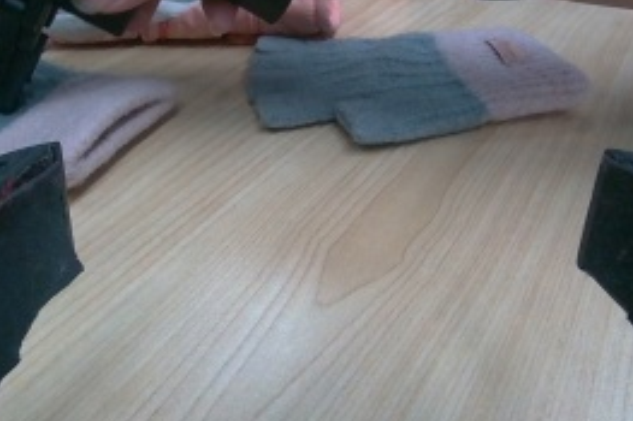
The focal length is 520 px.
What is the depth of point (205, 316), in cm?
15.7
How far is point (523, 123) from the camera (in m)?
0.243
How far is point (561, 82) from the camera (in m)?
0.258
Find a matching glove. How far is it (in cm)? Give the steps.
Location: (410, 87)
Edges: (249, 93), (585, 81)
Size in pixels = sqrt((585 - 249)^2 + (93 - 81)^2) = 336 px
True size ≈ 16.8 cm
Distance = focal length * true size / size in pixels = 520 * 16.8 / 336 = 26.0 cm
